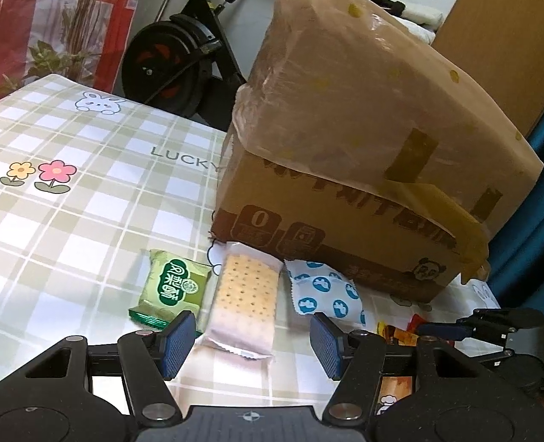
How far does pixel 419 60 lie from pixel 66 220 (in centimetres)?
31.1

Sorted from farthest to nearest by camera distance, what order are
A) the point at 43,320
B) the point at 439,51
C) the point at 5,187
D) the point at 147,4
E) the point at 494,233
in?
the point at 147,4
the point at 439,51
the point at 494,233
the point at 5,187
the point at 43,320

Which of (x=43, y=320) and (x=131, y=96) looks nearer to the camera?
(x=43, y=320)

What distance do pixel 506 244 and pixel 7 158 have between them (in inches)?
37.71

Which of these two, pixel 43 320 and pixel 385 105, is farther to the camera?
pixel 385 105

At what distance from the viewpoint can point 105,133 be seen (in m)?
0.357

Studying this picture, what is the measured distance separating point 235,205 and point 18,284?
0.191 meters

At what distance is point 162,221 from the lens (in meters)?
0.289

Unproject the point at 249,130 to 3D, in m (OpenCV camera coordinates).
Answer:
(-0.017, -0.069, 0.237)

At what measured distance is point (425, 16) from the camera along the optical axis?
76.2 cm

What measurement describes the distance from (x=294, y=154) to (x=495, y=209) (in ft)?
0.752

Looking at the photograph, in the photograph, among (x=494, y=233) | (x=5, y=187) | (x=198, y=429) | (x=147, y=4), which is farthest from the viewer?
(x=147, y=4)

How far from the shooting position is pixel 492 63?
21.27 inches

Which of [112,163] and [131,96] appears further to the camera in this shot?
[131,96]

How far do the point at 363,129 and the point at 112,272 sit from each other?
8.77 inches

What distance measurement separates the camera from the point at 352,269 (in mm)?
327

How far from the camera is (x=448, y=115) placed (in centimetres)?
21.8

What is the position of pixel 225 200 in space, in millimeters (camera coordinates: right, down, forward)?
(-40, -17, 271)

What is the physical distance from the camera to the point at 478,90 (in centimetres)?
20.4

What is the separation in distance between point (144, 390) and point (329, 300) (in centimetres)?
21.7

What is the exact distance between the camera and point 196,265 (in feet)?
0.820

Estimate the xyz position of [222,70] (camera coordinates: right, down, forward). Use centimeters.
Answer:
(-18.5, -59.0, 113.0)

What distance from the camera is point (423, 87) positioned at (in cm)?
20.5
